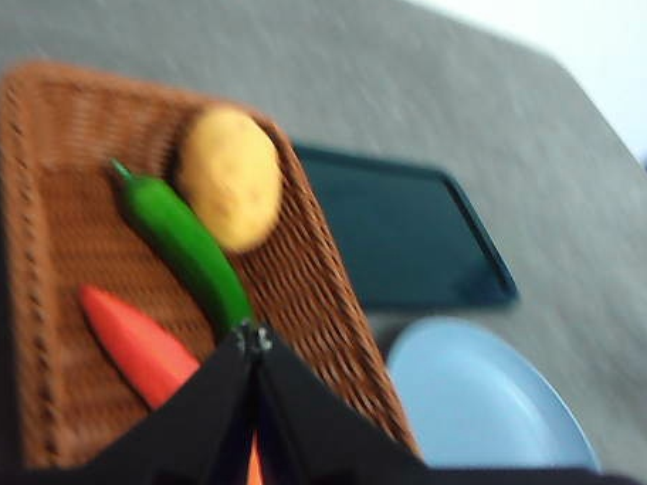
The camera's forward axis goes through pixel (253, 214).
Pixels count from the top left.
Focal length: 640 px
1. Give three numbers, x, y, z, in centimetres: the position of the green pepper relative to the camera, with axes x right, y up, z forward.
(-3.8, -1.9, 37.1)
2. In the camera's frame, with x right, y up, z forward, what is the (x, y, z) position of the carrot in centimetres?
(-5.5, -6.4, 32.0)
